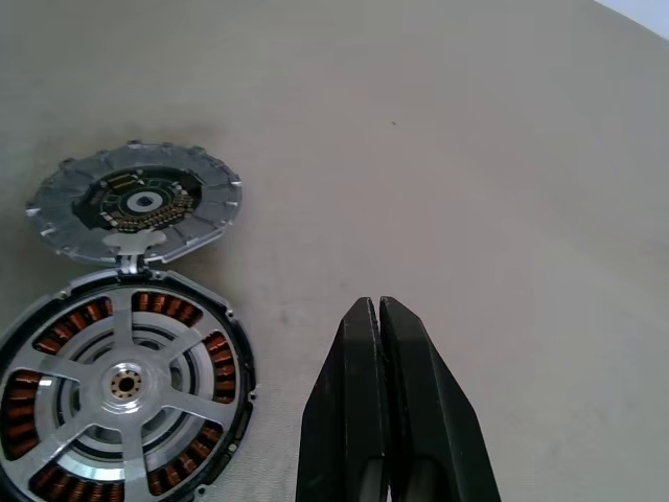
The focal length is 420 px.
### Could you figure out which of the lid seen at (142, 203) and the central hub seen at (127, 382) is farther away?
The lid.

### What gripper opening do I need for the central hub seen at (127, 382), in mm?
About 11 millimetres.

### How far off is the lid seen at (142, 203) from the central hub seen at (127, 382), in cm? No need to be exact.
About 8 centimetres.

